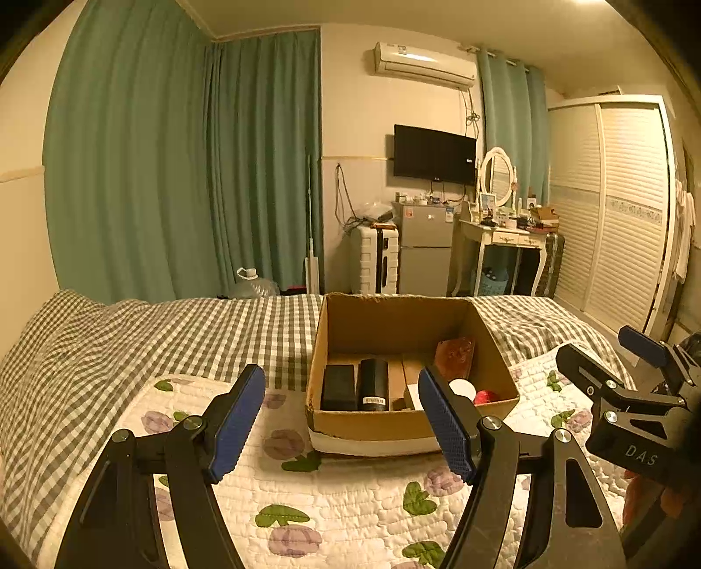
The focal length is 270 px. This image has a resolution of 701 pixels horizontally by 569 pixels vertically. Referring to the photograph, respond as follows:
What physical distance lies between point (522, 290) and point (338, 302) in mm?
2444

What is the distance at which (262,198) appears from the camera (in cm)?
200.3

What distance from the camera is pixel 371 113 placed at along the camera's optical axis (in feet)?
5.758

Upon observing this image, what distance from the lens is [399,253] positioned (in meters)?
1.819

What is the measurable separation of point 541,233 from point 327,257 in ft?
6.038

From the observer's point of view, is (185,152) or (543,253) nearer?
(185,152)

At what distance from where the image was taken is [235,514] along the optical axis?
0.191 m

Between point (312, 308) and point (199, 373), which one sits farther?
point (312, 308)

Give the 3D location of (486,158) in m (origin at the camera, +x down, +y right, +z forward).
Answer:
(-1.192, 1.242, 1.808)

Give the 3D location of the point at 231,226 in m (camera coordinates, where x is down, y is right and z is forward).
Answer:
(-0.610, -0.908, 2.056)

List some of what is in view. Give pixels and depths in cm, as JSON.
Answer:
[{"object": "white quilt", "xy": [351, 504], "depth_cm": 21.8}, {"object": "brown cardboard box", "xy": [333, 423], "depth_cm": 22.1}, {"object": "black block", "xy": [338, 388], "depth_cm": 31.8}, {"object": "black tube", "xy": [373, 384], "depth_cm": 33.2}]

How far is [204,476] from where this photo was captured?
5.3cm

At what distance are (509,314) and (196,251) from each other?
6.164 ft

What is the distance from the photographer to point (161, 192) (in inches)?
45.94

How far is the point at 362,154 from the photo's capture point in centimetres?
189.1

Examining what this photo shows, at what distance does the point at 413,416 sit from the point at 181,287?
64.84 inches

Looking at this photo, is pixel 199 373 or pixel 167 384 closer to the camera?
pixel 167 384

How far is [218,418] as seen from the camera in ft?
0.242
